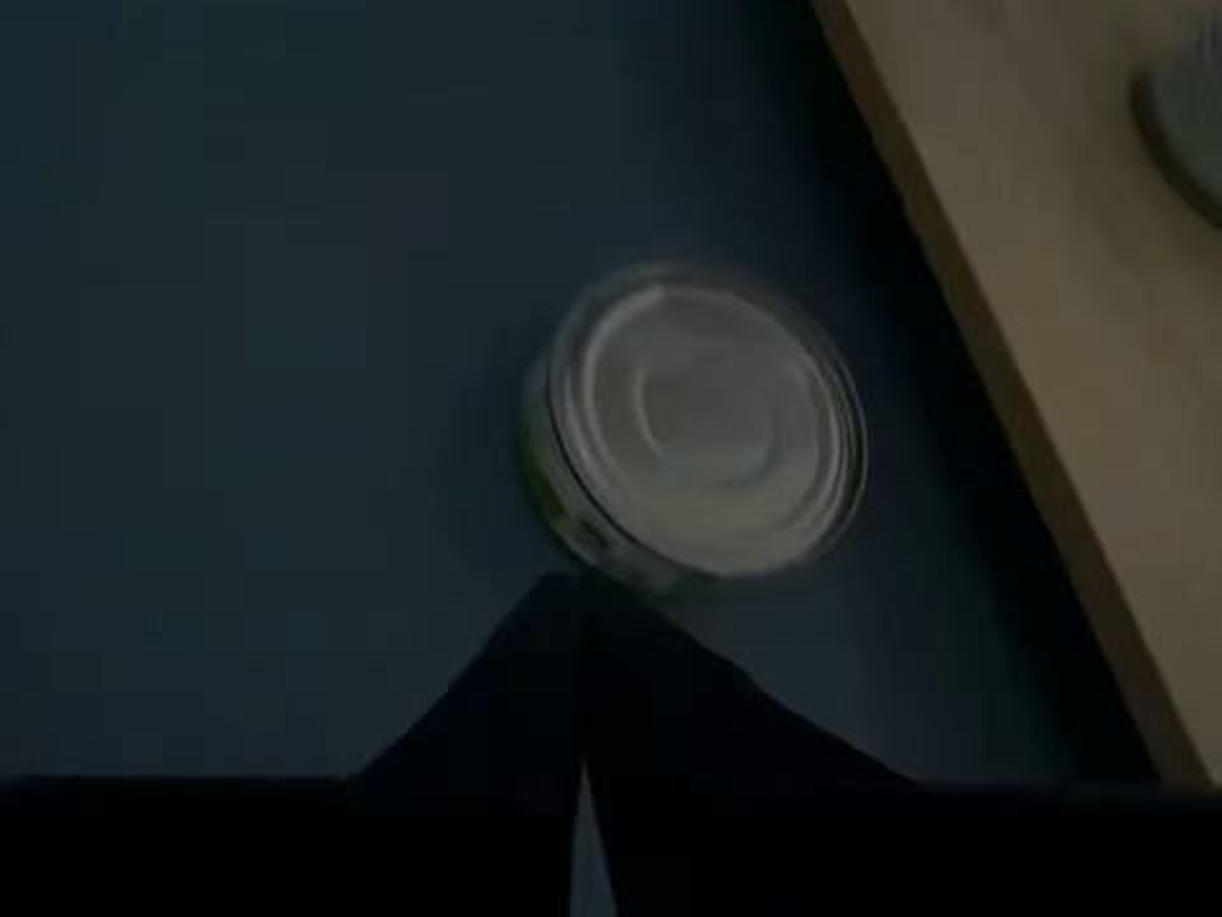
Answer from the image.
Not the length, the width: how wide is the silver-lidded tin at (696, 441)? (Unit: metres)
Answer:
about 0.089 m
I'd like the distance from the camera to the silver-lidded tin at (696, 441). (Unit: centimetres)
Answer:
about 19.9 cm
